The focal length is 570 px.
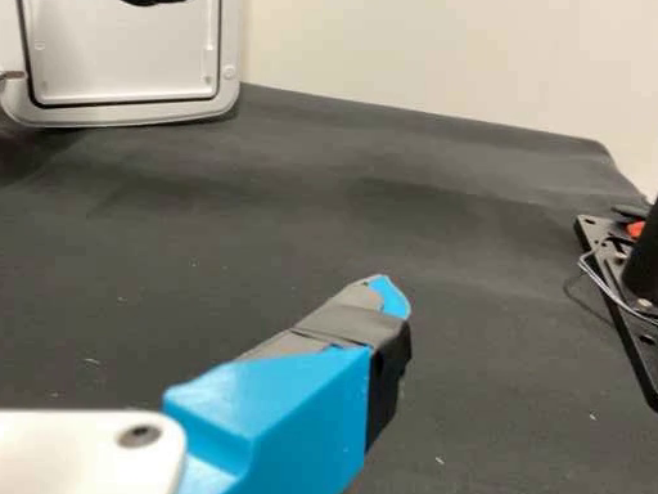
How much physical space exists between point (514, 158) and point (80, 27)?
0.503 metres

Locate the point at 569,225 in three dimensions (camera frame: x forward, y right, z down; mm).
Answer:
(559, 227, -20)

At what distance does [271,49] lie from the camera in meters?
0.799

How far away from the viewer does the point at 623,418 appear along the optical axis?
1.105ft

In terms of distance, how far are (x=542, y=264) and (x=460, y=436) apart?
0.224 metres

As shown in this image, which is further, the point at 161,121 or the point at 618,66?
the point at 618,66

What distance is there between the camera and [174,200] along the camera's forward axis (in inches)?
19.46

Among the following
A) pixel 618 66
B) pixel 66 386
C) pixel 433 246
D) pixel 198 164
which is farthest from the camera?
pixel 618 66

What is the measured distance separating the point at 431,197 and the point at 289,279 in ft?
0.718

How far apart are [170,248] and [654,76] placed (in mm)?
675

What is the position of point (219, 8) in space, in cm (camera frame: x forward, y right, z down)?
(62.7, -12.1, -26.3)

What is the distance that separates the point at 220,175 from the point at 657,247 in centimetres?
36.6

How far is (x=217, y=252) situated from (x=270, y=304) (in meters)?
0.074

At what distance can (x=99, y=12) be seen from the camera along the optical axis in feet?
1.847

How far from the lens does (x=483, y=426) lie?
314mm

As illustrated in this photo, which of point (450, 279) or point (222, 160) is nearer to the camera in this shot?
point (450, 279)

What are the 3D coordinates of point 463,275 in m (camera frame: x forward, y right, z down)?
(0.448, 0.103, 0.022)

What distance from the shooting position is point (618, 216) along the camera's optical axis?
59.0 cm

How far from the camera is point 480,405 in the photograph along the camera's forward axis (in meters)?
0.327

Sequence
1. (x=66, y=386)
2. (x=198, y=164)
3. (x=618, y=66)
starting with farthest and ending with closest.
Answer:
(x=618, y=66), (x=198, y=164), (x=66, y=386)

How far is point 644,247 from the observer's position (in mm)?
429

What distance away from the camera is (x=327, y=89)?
0.818 metres
